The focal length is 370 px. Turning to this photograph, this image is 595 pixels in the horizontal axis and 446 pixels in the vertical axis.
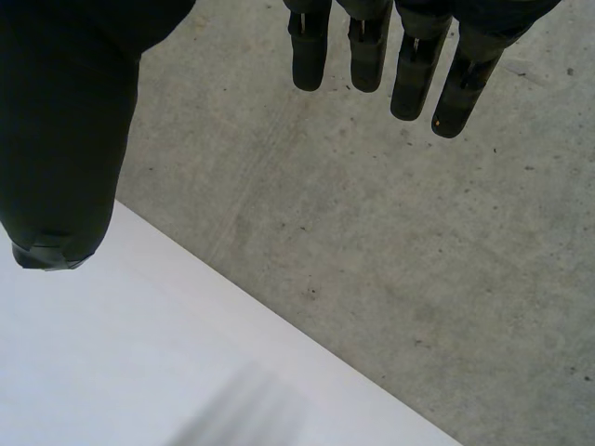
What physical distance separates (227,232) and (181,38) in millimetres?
402

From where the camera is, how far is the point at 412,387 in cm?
63.9

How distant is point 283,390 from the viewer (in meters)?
0.491

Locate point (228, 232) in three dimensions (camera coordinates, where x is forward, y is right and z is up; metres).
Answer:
(0.725, -0.130, -0.025)

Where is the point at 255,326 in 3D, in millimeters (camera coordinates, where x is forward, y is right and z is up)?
(611, -65, -178)

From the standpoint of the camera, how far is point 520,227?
579 millimetres

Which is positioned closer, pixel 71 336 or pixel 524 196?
pixel 71 336

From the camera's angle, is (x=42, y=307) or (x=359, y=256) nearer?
(x=42, y=307)

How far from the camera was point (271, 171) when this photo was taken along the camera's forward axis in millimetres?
693

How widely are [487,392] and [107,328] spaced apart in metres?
0.592

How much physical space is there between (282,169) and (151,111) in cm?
31.4

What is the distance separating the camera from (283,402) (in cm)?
46.9

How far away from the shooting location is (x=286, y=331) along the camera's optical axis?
2.167 ft

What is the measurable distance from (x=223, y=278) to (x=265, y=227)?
133 millimetres

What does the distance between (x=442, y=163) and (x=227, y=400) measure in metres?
0.480

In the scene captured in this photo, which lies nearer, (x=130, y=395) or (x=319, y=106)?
(x=130, y=395)

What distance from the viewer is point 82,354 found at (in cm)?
37.0

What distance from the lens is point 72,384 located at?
1.098ft

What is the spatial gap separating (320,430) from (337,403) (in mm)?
81

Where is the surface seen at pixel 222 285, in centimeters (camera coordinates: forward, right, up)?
(69.0, -13.5, -12.4)

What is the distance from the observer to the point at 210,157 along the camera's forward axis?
72.8 cm
